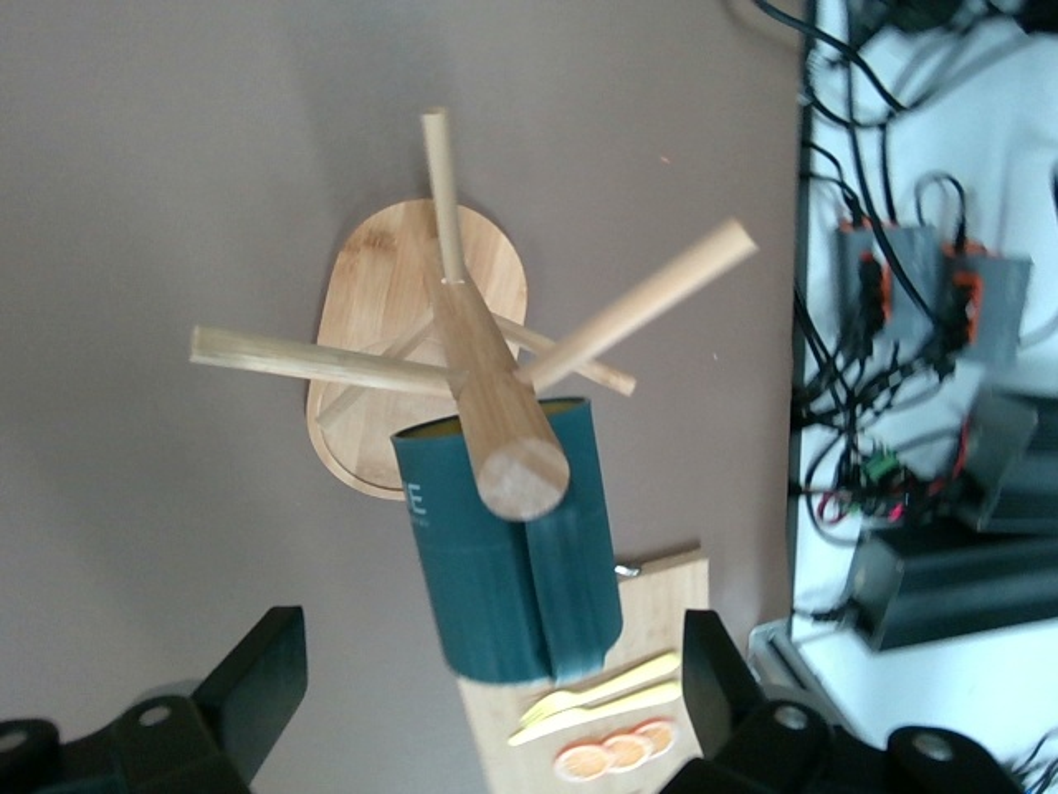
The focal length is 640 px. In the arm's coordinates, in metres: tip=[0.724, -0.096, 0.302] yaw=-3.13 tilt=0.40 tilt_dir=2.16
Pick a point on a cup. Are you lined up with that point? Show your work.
Cup: pixel (481, 579)
Going straight down, the gripper lands at: (462, 514)
Error right in the image: about 0.004 m
Error up in the image: about -0.022 m
Image right, in the arm's axes = (cos(yaw), sin(yaw)) = (cos(-3.13), sin(-3.13)) = (-1.000, -0.012)
Image up, in the arm's axes = (-sin(yaw), cos(yaw)) = (0.012, -1.000)
Move = error right * image right + error up * image up = 0.004 * (-1.000, -0.012) + (-0.022) * (0.012, -1.000) = (-0.004, 0.022) m
Goal = tip + move = (0.724, -0.096) + (-0.004, 0.022) = (0.720, -0.074) m
Distance to move = sqrt((-0.004)^2 + 0.022^2) = 0.022 m
Lined up (within 0.02 m)? 0.022 >= 0.02, so no
